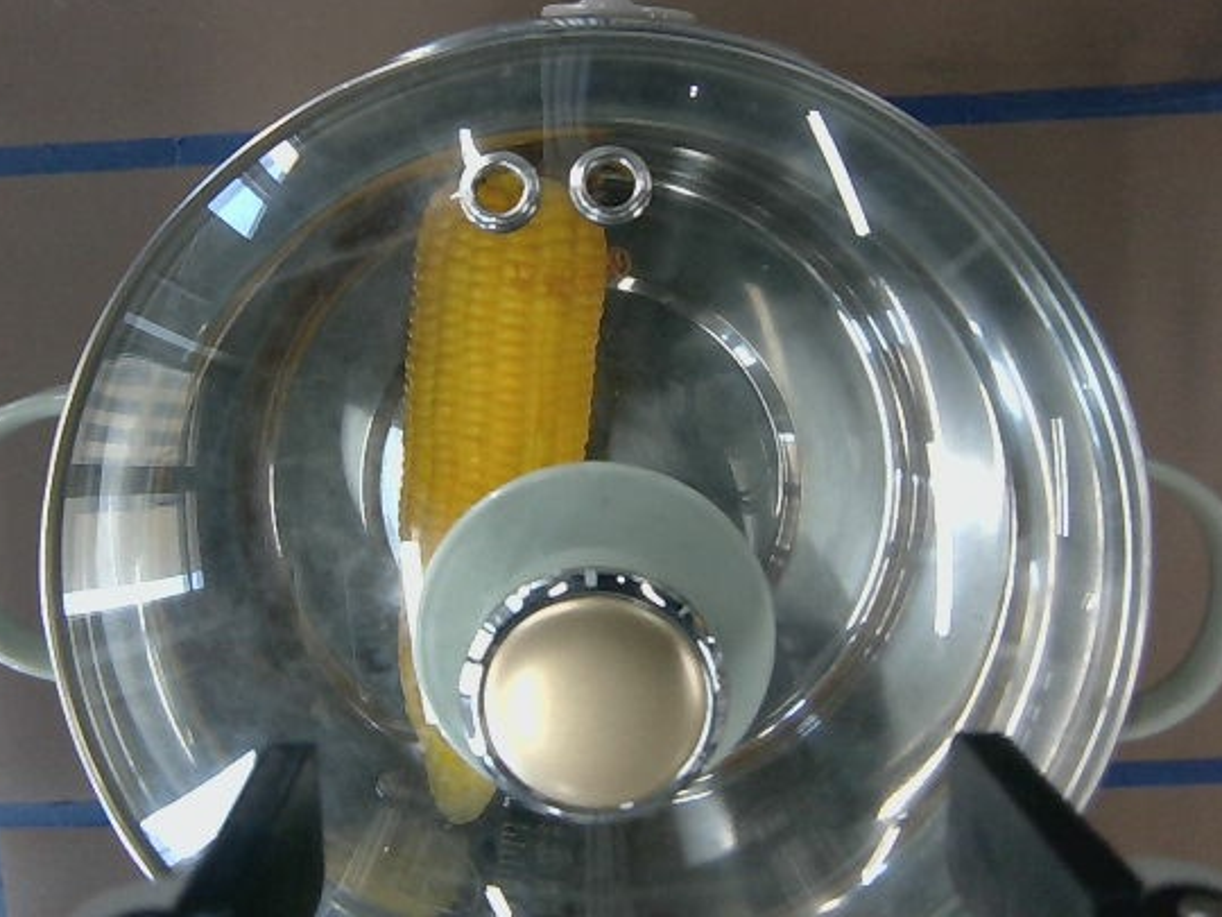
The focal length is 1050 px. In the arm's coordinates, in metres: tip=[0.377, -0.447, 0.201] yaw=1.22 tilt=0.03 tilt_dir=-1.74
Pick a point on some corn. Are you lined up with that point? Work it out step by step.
Corn: at (505, 304)
Where the gripper would land: (625, 731)
Gap right in the picture ≈ -0.025 m
Gap up in the picture ≈ 0.066 m
Picture right, in the arm's axes = (cos(yaw), sin(yaw)) = (cos(1.22), sin(1.22)) = (0.344, 0.939)
Picture up, in the arm's axes = (-sin(yaw), cos(yaw)) = (-0.939, 0.344)
Move = gap right × picture right + gap up × picture up = -0.025 × (0.344, 0.939) + 0.066 × (-0.939, 0.344) = (-0.071, -0.001) m
Target = tip + move = (0.377, -0.447) + (-0.071, -0.001) = (0.306, -0.448) m
Length of the move = √((-0.071)² + (-0.001)²) = 0.071 m
Lined up (within 0.02 m)? 0.071 ≥ 0.02, so no
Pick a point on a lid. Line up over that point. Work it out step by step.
Lid: at (666, 250)
Where the gripper would land: (625, 731)
Gap right in the picture ≈ 0.018 m
Gap up in the picture ≈ 0.080 m
Picture right, in the arm's axes = (cos(yaw), sin(yaw)) = (cos(1.22), sin(1.22)) = (0.344, 0.939)
Picture up, in the arm's axes = (-sin(yaw), cos(yaw)) = (-0.939, 0.344)
Move = gap right × picture right + gap up × picture up = 0.018 × (0.344, 0.939) + 0.080 × (-0.939, 0.344) = (-0.069, 0.044) m
Target = tip + move = (0.377, -0.447) + (-0.069, 0.044) = (0.308, -0.403) m
Length of the move = √((-0.069)² + 0.044²) = 0.082 m
Lined up before moving (within 0.02 m)? 0.082 ≥ 0.02, so no
